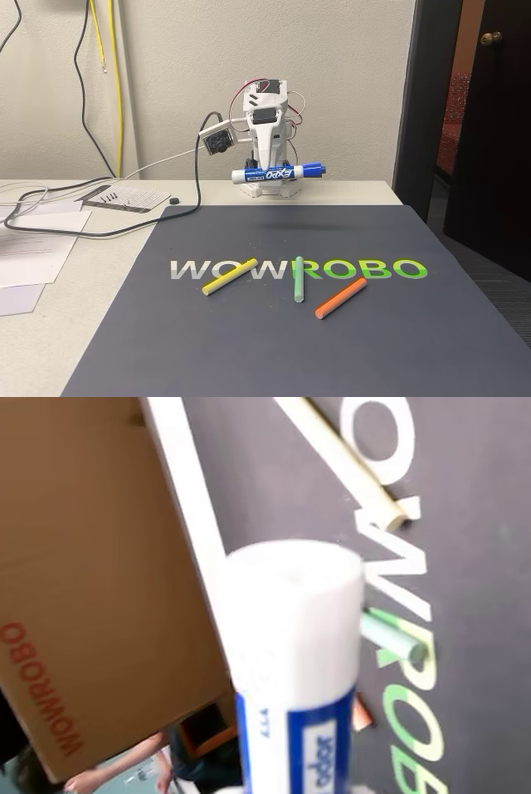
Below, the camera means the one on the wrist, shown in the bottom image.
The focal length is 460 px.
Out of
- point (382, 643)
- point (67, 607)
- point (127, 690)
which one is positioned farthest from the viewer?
point (127, 690)

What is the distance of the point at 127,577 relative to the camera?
52.4 centimetres

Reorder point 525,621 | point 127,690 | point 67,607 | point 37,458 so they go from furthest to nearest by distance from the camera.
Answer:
point 127,690 > point 67,607 > point 37,458 > point 525,621

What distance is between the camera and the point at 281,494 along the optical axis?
0.806ft

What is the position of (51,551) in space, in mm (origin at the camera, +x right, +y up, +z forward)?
(-210, 44, 481)

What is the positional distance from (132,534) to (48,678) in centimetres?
17.6

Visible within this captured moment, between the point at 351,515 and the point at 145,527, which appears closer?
the point at 351,515

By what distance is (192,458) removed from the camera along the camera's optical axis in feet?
1.129

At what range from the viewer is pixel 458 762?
193mm

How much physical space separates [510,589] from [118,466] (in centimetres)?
43.9

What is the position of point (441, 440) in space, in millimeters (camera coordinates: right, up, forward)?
(55, 49, 139)

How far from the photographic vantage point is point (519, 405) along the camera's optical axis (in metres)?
0.113

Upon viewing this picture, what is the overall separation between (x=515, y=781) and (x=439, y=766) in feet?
0.145

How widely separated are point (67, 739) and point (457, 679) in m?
0.488

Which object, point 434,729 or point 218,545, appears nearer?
point 434,729

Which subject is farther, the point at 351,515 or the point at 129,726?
the point at 129,726

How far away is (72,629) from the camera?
0.512 metres

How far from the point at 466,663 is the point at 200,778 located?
1688 millimetres

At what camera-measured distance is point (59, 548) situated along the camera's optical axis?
0.485m

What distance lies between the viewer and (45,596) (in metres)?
0.491

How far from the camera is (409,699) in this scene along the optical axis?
0.208m

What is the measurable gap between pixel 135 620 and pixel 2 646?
0.417 feet

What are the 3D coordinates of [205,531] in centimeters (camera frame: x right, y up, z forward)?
(-4.8, 5.3, 38.3)
